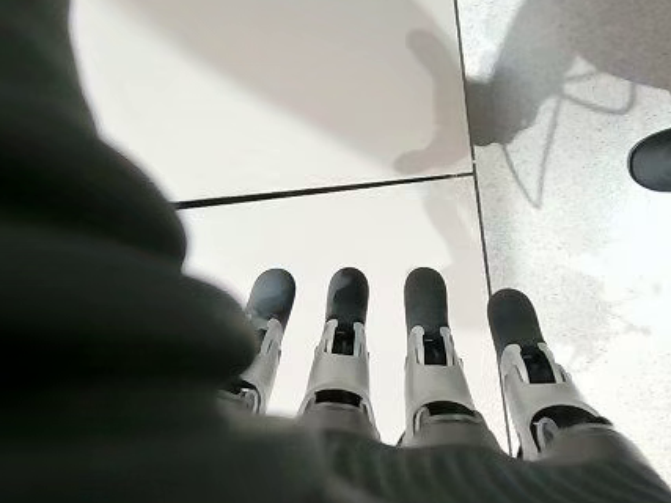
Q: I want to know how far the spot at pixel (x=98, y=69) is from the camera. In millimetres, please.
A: 157 mm
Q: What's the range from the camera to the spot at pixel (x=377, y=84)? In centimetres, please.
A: 30.8 cm
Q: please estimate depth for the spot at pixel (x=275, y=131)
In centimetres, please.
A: 22.5 cm
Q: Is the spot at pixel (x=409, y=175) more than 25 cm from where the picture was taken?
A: yes
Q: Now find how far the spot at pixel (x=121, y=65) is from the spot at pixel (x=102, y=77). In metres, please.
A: 0.009 m
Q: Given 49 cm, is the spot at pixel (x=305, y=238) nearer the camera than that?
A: yes
